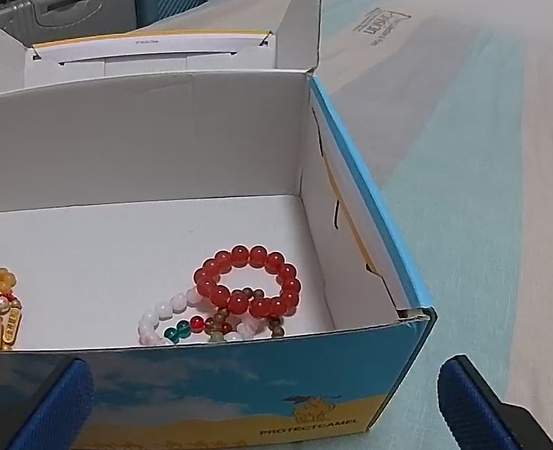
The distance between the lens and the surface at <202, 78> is 30.9 centimetres.
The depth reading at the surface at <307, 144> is 34.3 centimetres.
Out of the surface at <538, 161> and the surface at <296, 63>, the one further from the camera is the surface at <538, 161>.
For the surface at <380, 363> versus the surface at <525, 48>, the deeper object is the surface at <525, 48>.
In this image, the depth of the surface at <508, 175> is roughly 47.0 centimetres.
